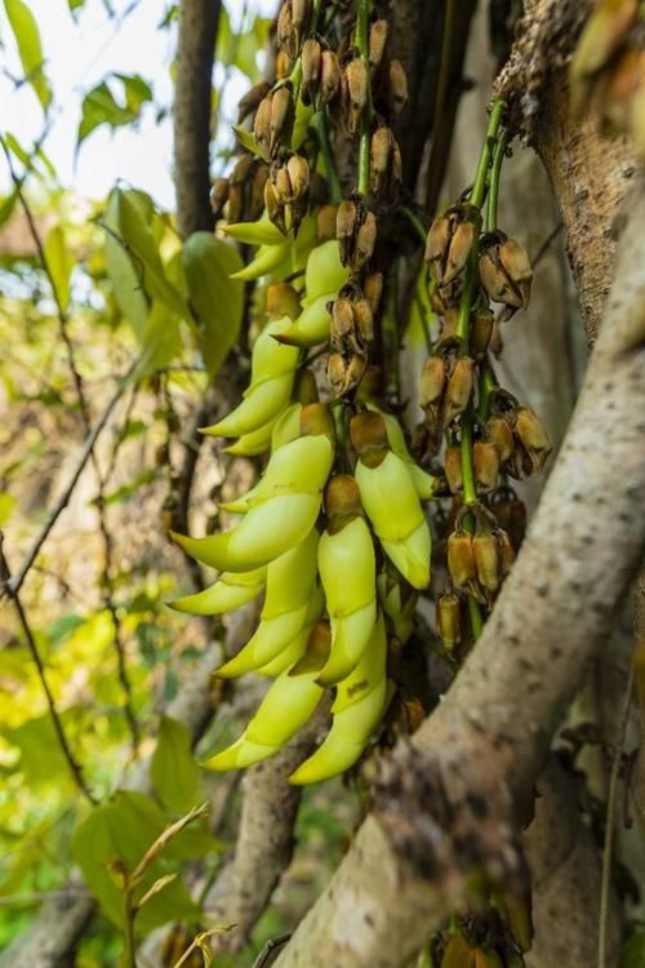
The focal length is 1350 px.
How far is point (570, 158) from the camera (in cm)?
46.5
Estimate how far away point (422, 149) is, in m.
0.69
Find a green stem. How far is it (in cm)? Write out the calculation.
Pixel: (465, 328)
Endpoints: (472, 634), (499, 100)
Size in pixels = √((499 − 472)² + (634 − 100)²) = 535 px
Actual size ≈ 19.1 cm
Distance = focal length × actual size / size in pixels = 1350 × 19.1 / 535 = 48.2 cm
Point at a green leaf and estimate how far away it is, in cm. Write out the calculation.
Pixel: (124, 270)
Endpoints: (110, 192), (139, 338)
Size in pixels = √((139 − 110)² + (338 − 192)²) = 149 px
Actual size ≈ 7.6 cm
Distance = focal length × actual size / size in pixels = 1350 × 7.6 / 149 = 68.9 cm
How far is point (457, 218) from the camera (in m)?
0.48
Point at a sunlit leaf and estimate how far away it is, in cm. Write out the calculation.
Pixel: (214, 294)
Endpoints: (207, 232), (216, 372)
Size in pixels = √((216 − 207)² + (372 − 232)²) = 140 px
Actual size ≈ 7.0 cm
Distance = focal length × actual size / size in pixels = 1350 × 7.0 / 140 = 67.5 cm
